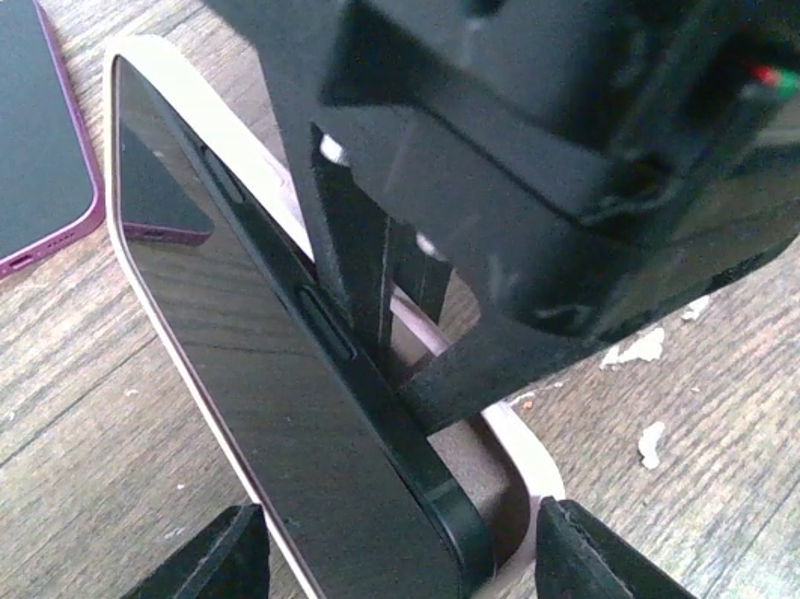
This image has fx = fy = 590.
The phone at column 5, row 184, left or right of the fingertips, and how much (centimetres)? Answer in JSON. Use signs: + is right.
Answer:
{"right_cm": -15.1}
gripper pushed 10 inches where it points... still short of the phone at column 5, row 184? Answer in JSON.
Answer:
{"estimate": false}
